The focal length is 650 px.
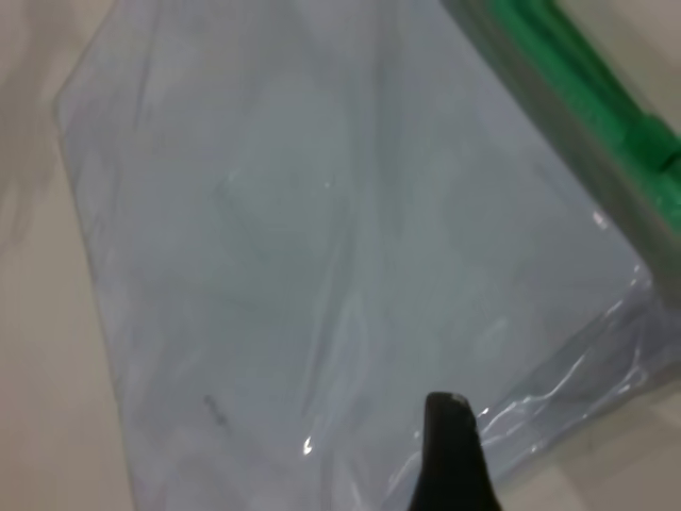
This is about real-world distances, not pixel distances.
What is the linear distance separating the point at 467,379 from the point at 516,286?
0.094 ft

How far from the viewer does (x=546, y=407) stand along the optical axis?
0.530 feet

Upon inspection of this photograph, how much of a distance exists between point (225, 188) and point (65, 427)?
159mm

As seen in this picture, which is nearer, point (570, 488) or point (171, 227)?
point (570, 488)

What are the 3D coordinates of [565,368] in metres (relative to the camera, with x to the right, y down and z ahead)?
(0.056, 0.027, 0.159)

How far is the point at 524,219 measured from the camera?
0.172 metres

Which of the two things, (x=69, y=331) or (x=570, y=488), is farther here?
(x=69, y=331)

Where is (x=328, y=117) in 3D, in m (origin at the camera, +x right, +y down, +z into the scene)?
(-0.002, -0.051, 0.230)

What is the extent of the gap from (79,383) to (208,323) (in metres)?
0.107

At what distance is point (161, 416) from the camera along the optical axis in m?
0.275

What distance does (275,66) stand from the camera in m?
0.254

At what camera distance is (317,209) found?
0.745 ft

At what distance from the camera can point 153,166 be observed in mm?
306

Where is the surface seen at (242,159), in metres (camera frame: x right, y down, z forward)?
(-0.037, -0.041, 0.261)

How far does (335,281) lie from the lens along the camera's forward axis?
0.709ft

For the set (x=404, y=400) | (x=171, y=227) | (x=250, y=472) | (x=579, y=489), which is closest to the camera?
(x=579, y=489)

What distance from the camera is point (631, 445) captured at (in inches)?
5.82

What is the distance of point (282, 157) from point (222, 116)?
4.6 cm

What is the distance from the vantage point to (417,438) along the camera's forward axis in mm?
186

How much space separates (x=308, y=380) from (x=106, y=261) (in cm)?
15.6

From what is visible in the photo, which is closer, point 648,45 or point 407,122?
point 648,45

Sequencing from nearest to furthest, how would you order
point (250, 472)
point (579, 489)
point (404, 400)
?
point (579, 489)
point (404, 400)
point (250, 472)
